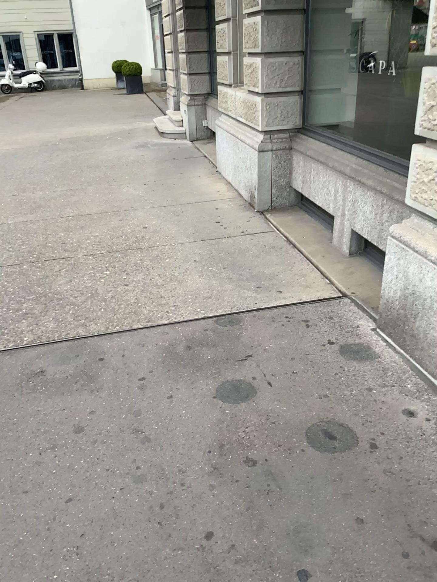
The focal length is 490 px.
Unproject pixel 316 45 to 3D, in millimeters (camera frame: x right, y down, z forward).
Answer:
(857, -2075, 4219)

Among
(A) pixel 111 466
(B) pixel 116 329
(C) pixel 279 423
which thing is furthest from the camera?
(B) pixel 116 329

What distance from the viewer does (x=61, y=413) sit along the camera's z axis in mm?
2137

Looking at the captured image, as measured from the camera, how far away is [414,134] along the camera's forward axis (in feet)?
7.46

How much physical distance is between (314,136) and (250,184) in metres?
0.78

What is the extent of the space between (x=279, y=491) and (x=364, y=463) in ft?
1.08

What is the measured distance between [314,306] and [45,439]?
1637 mm

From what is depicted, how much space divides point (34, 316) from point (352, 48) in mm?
3508

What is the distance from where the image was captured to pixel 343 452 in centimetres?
180

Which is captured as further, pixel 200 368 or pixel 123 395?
pixel 200 368

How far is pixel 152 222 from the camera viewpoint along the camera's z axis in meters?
4.45

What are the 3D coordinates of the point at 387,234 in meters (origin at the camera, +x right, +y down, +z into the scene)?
(0.99, -0.29, 2.84)

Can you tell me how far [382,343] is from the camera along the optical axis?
8.04 ft

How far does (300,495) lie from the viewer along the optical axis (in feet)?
5.37

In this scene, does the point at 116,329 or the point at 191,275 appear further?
the point at 191,275

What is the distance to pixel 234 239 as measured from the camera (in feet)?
13.0

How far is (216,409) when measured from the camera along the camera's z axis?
208cm

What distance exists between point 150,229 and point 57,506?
9.57 ft

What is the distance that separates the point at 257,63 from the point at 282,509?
148 inches

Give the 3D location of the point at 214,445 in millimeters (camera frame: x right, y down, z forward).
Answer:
(-14, 623, 1882)

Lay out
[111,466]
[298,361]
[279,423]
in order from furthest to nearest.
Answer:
[298,361] → [279,423] → [111,466]

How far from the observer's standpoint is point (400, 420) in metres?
1.94

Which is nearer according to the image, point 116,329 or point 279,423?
point 279,423
